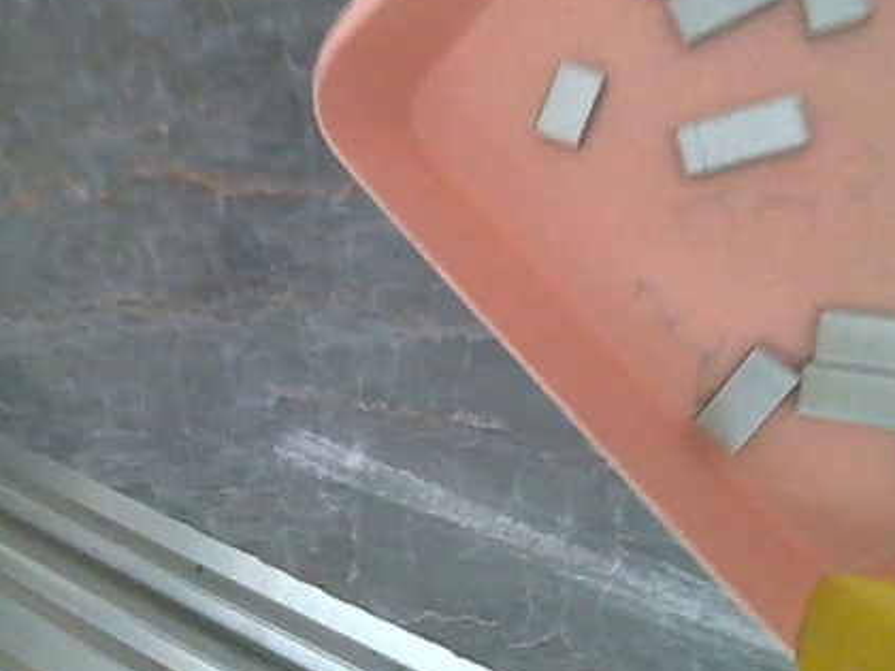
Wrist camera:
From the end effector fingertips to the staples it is 151 mm.
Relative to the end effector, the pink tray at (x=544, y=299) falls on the right.
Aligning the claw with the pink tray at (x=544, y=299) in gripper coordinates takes 42 mm to the right and 22 mm down.
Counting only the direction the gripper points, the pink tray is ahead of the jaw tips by 128 mm.
